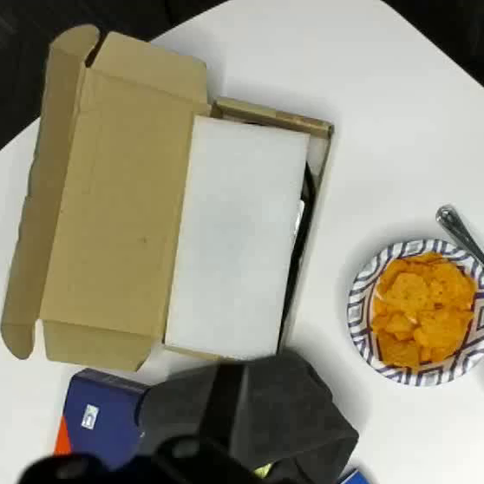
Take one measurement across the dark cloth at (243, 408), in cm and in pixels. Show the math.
Physical span ≈ 21.8 cm
Edge pixels: (152, 388), (357, 434)
Span in the image = √((357 - 152)² + (434 - 388)²) = 210 px
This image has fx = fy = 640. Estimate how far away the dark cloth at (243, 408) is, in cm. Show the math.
Distance = focal length · physical span / span in the image = 640 · 21.8 / 210 = 66.4 cm
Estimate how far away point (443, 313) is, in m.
0.65
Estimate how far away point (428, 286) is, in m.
0.64
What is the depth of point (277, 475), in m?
0.68
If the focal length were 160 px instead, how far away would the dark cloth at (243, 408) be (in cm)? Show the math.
Distance = focal length · physical span / span in the image = 160 · 21.8 / 210 = 16.6 cm
